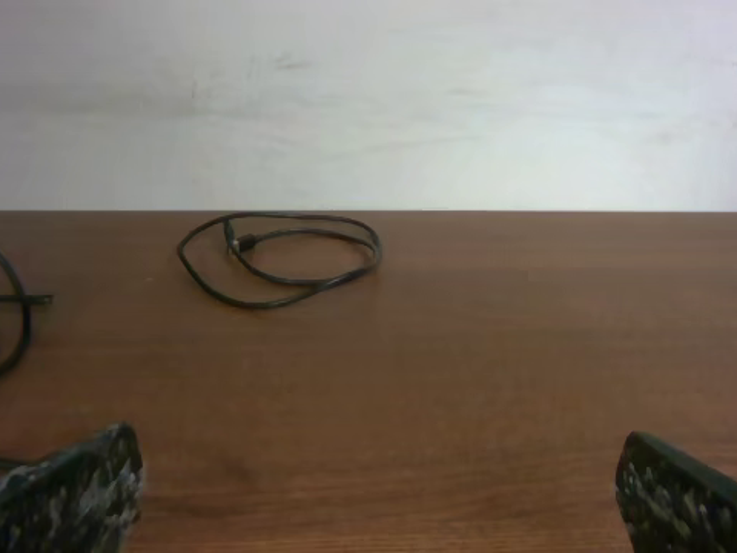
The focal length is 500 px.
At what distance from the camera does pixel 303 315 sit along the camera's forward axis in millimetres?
430

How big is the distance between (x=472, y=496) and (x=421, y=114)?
0.43m

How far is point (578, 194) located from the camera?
63.1cm

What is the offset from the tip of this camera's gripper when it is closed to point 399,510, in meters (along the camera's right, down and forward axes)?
(0.014, 0.094, 0.175)

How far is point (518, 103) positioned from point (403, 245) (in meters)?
0.21

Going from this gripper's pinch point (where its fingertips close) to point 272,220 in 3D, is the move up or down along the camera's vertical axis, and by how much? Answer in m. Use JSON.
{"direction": "up", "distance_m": 0.101}

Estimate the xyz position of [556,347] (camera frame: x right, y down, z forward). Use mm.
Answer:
(152, 58, 395)

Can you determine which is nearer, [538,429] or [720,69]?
[538,429]

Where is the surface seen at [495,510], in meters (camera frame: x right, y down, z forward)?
(0.070, 0.129, 0.270)

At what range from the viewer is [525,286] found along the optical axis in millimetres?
478

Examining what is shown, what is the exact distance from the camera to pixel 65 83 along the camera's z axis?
0.55 meters

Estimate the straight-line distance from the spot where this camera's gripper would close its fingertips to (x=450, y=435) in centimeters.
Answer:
23.7

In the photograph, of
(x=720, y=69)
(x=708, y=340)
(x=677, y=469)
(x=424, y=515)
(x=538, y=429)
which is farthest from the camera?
(x=720, y=69)

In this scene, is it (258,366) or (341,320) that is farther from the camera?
(341,320)

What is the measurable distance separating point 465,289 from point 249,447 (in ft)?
0.82

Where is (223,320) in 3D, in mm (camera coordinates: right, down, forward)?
(-121, 37, 424)

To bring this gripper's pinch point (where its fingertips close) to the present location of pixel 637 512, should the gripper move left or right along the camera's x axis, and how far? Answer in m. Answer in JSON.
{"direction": "right", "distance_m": 0.046}

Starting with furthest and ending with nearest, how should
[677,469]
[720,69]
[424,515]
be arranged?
[720,69], [424,515], [677,469]

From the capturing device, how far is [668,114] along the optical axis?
0.58 meters

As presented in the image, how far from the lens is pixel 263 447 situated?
1.009 feet

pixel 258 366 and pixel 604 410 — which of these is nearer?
pixel 604 410

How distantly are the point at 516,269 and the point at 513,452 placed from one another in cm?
24.0

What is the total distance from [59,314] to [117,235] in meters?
0.15

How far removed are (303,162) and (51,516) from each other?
1.817 ft

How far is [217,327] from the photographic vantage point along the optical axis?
41.3 cm

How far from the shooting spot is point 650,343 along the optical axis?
1.311 ft

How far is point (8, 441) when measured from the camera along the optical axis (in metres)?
0.31
